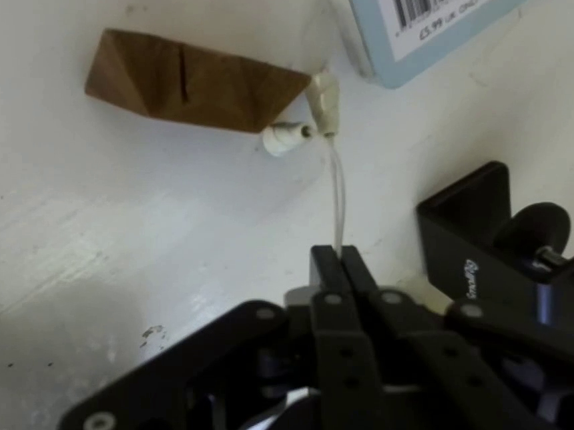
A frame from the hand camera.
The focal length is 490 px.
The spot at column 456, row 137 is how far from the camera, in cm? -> 22.5
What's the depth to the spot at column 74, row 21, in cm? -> 13.1
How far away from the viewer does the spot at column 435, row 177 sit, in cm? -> 23.0
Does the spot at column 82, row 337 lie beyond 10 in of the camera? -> No
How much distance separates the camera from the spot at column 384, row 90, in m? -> 0.194
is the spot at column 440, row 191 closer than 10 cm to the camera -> No
